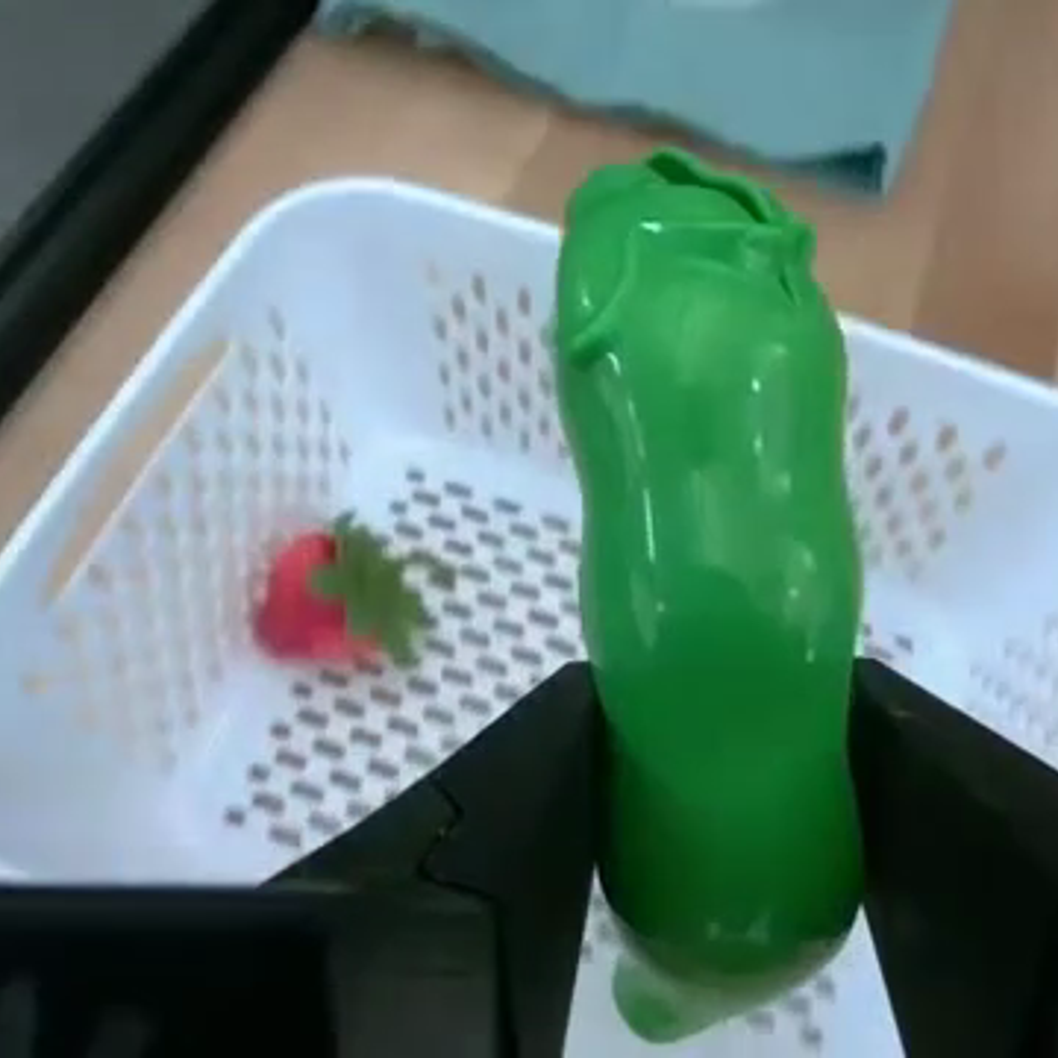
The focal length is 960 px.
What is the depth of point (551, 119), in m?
0.338
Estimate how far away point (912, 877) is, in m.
0.081
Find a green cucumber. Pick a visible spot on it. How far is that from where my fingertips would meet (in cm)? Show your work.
Where the fingertips would meet: at (726, 705), depth ≈ 11.0 cm
Green cucumber: at (700, 559), depth ≈ 8.0 cm
Forward = object depth − fingertip depth = 8.0 − 11.0 = -3.0 cm
Right of the fingertips ≈ -0.5 cm
Down from the fingertips ≈ -1.7 cm
Straight-line distance = √(forward² + right² + down²) = √((-3.0)² + (-0.5)² + (-1.7)²) = 3.5 cm
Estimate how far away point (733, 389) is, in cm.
8.1
